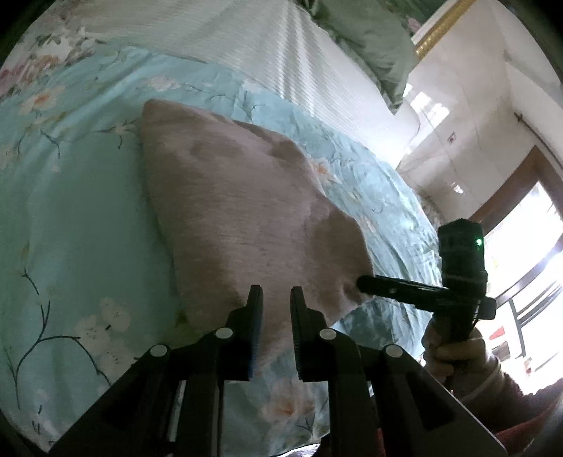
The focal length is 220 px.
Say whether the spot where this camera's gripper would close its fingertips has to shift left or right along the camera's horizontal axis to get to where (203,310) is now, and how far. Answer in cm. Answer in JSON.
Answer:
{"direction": "left", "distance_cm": 4.5}

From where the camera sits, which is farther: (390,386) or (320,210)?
(320,210)

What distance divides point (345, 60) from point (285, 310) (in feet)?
2.304

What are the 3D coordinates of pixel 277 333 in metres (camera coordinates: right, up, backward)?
(0.001, -0.070, -0.148)

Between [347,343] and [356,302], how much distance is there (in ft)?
0.559

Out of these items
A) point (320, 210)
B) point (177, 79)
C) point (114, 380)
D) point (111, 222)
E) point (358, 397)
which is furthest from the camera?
point (177, 79)

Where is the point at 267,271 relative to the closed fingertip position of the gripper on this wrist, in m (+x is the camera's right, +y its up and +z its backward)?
(-0.006, 0.008, -0.037)

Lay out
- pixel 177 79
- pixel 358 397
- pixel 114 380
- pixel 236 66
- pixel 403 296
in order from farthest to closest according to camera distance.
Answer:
pixel 236 66, pixel 177 79, pixel 403 296, pixel 114 380, pixel 358 397

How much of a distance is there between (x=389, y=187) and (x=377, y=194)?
5.52 inches

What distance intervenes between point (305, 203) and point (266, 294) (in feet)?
0.422

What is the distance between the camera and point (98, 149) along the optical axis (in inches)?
6.85

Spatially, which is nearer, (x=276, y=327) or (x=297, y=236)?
(x=276, y=327)

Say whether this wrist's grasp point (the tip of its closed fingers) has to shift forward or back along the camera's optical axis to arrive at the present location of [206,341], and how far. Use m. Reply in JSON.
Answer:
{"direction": "back", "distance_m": 0.055}

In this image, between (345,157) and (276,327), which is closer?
(276,327)

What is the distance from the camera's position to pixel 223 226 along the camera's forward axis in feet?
0.537

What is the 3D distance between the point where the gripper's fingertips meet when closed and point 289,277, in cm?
5.1

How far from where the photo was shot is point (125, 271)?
0.455 feet

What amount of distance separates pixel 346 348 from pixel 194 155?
20.2 centimetres

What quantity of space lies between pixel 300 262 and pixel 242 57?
0.537 meters

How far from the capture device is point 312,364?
68 mm

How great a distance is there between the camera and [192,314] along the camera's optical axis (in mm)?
127

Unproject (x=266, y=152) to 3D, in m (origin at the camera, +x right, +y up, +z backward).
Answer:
(-0.012, 0.116, -0.284)

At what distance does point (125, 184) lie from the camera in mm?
178

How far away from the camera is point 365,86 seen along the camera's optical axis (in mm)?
565

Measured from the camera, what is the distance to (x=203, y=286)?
0.133 metres

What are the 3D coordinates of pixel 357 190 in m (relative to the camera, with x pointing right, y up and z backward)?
(0.193, 0.110, -0.479)

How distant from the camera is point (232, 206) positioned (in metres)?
0.179
